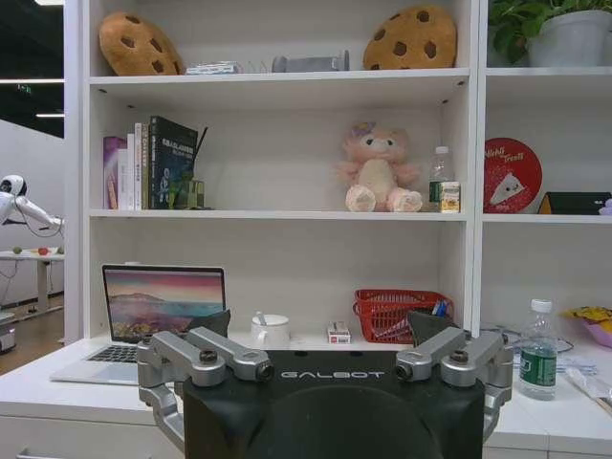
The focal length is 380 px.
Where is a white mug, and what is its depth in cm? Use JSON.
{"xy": [271, 335], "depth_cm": 82.1}
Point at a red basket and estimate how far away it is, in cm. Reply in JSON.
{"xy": [381, 310], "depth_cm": 97.1}
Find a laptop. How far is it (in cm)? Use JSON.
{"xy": [151, 300], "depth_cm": 89.6}
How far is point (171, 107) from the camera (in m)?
1.158
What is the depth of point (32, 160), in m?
4.768
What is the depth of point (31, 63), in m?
4.399
